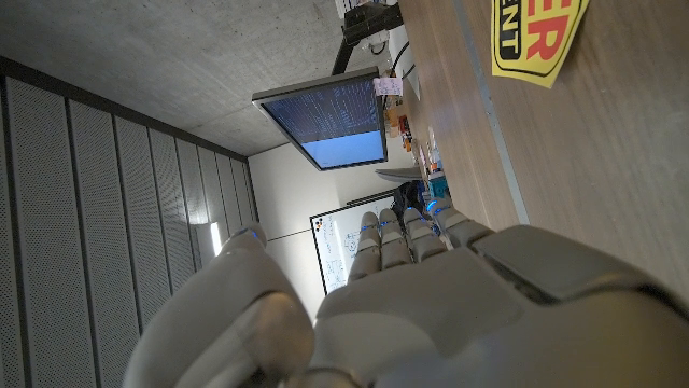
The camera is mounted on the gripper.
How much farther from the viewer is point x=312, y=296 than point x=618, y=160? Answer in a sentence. Depth difference is 7.2 ft.
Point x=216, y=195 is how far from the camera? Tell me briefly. Depth: 6.7 ft.
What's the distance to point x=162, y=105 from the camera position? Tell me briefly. Maybe 5.1 ft.
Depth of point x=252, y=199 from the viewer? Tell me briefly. Depth: 8.2 ft.
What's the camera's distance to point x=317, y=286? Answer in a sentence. I'd estimate 7.6 ft.
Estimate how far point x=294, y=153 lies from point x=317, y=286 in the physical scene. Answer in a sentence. It's about 4.1 ft.
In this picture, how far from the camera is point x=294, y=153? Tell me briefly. Looks like 8.2 ft.
